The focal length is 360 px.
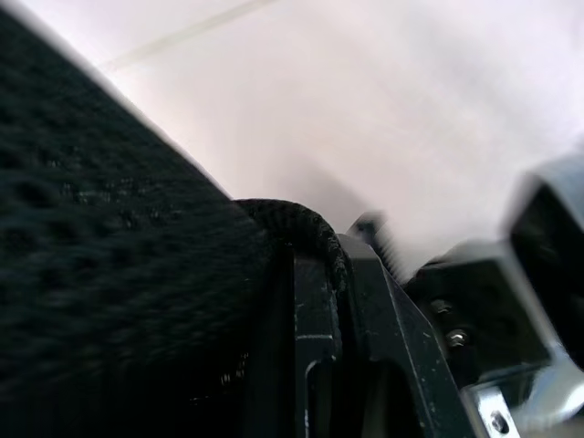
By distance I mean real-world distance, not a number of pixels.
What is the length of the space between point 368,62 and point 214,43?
0.111 metres

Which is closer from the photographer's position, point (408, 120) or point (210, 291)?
point (210, 291)

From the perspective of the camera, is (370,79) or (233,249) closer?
(233,249)

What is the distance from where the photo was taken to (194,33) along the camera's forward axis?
8.87 inches

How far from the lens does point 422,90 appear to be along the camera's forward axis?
0.878 feet

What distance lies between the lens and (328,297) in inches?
2.52

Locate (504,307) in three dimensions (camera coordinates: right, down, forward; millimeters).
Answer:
(71, 29, 119)

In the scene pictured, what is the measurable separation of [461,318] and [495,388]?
0.023 m

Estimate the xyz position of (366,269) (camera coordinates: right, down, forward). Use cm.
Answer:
(1.4, 0.9, 6.9)

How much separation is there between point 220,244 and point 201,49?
0.644 ft

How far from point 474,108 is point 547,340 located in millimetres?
216

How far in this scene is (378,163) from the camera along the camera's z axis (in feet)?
0.737

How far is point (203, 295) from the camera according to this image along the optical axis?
0.060 meters

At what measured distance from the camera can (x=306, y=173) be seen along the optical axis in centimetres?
20.5

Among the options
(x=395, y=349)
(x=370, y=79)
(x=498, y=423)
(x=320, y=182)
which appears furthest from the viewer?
(x=370, y=79)

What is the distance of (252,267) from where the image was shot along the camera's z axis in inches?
2.70

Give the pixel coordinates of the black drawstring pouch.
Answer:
(101, 237)

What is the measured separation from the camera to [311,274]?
0.225 feet
